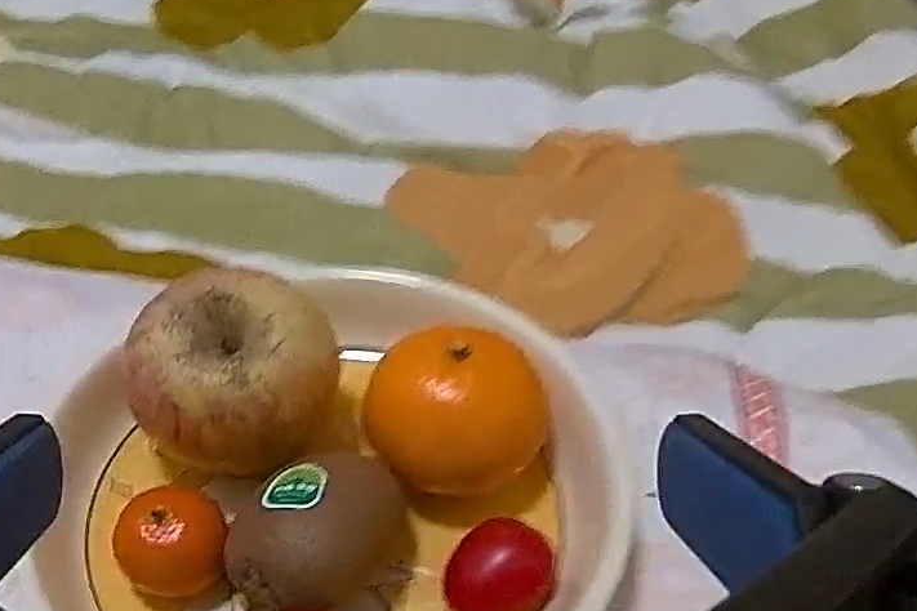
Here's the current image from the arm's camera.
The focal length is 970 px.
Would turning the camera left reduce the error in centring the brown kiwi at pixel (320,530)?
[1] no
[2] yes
[2]
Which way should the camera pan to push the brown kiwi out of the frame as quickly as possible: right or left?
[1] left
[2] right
[2]
